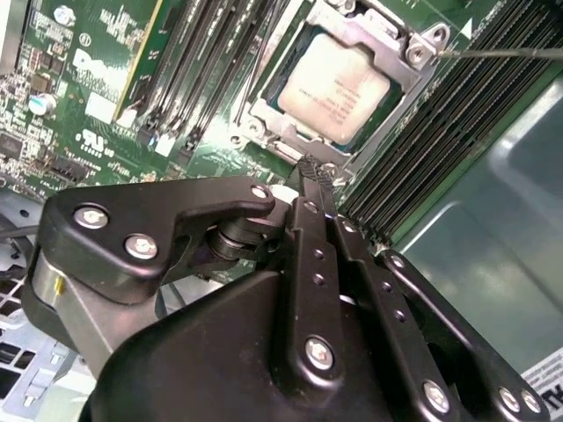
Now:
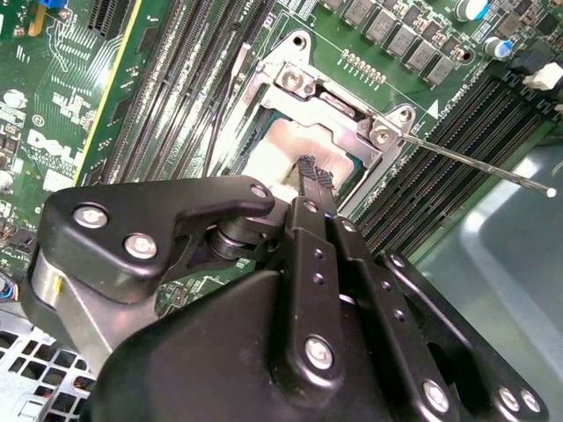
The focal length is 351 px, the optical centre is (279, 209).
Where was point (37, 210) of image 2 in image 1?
[77, 137]
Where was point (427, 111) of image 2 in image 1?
[461, 30]
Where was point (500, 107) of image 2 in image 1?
[532, 25]
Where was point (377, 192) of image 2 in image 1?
[409, 117]
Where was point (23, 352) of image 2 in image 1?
hidden
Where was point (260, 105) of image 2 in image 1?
[306, 22]
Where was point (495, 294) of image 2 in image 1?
[528, 204]
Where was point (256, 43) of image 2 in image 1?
out of view
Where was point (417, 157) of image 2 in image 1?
[450, 78]
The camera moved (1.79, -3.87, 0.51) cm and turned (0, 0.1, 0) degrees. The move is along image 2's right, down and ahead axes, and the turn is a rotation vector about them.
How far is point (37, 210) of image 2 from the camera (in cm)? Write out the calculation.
Match in image 1: (77, 137)
Lens distortion: small
Corrected for the turn = (77, 137) rotated by (0, -0.1, 0) degrees = (76, 137)
Disparity in y = 137 - 210 = -73 px
Pixels from centre = 137 - 209 = -72 px
Depth = (focal length * move down - pixels from centre * move ahead) / disparity = (351 * (-3.87) - (-72) * 0.51) / (-73) = (-1358.37 - (-36.72)) / (-73) = -1321.65 / (-73) = 18.1 cm
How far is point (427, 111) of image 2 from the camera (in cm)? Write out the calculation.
Match in image 1: (461, 30)
Lens distortion: small
Corrected for the turn = (461, 30) rotated by (0, -0.1, 0) degrees = (460, 30)
Disparity in y = 30 - 111 = -81 px
Pixels from centre = 30 - 209 = -179 px
Depth = (focal length * move down - pixels from centre * move ahead) / disparity = (351 * (-3.87) - (-179) * 0.51) / (-81) = (-1358.37 - (-91.29)) / (-81) = -1267.08 / (-81) = 15.6 cm
